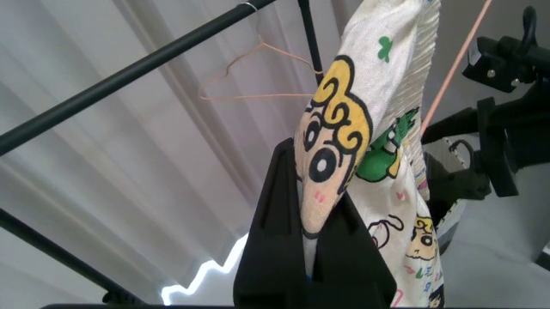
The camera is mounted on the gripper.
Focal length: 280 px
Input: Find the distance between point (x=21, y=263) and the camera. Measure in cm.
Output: 90.1 cm
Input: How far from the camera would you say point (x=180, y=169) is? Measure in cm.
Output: 111.4 cm
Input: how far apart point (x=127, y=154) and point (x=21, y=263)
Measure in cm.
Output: 47.7 cm
